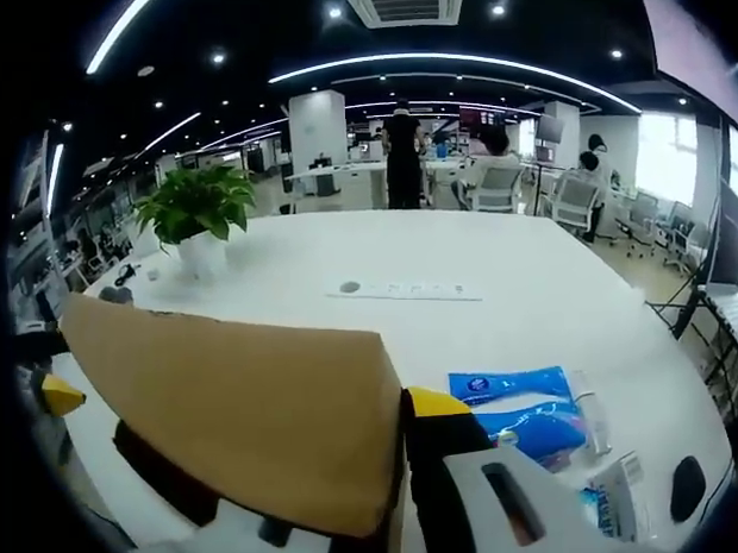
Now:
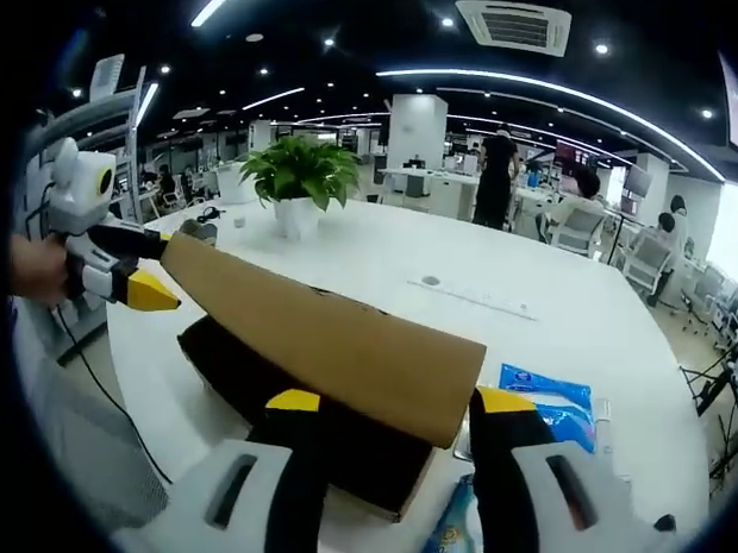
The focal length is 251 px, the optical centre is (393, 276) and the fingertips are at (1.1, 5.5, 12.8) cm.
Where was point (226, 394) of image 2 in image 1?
[170, 498]
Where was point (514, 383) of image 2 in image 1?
[470, 396]
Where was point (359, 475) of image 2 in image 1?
out of view
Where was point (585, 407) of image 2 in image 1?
[562, 395]
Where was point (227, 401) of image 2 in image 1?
[173, 505]
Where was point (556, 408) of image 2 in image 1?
[526, 411]
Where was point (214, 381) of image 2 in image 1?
[154, 485]
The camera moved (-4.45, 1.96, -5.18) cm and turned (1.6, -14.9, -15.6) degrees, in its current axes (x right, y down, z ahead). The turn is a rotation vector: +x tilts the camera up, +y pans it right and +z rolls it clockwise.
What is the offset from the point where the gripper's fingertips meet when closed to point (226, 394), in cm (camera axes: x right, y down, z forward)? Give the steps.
Match in image 1: (170, 498)
Lens distortion: too large to triangulate
Depth ~ 16.4 cm
Right of the camera ~ -14.4 cm
Down from the camera ~ 10.2 cm
Offset = (right, down, depth) - fingertips = (-14.4, 10.2, 16.4) - (1.1, 5.5, 12.8) = (-15.5, 4.7, 3.6) cm
Would the fingertips close on that exact spot? no
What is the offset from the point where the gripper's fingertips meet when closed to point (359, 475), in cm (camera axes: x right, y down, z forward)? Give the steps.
Match in image 1: out of view, so can't triangulate
Depth ~ 12.5 cm
Right of the camera ~ -2.2 cm
Down from the camera ~ 13.1 cm
Offset = (right, down, depth) - fingertips = (-2.2, 13.1, 12.5) - (1.1, 5.5, 12.8) = (-3.3, 7.6, -0.3) cm
Would the fingertips close on that exact spot? no
